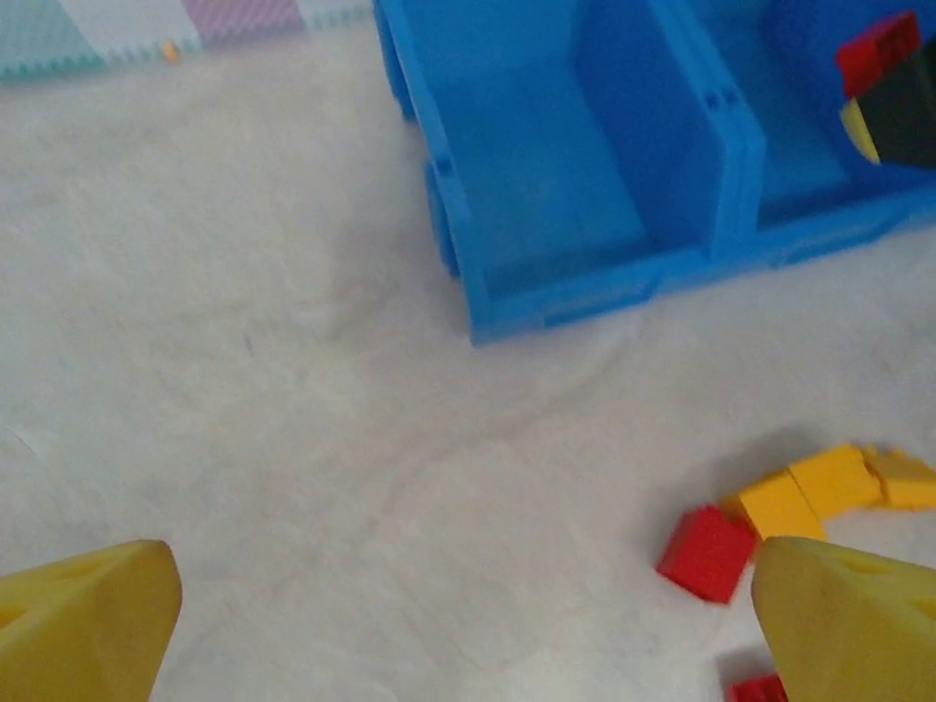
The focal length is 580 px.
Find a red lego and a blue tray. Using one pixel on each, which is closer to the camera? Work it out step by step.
Red lego: pixel (710, 549), depth: about 29.8 cm
Blue tray: pixel (632, 152), depth: about 37.8 cm
Depths: 29.8 < 37.8
Closer: red lego
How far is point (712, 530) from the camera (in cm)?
30.1
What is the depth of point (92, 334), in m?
0.38
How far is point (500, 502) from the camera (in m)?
0.34
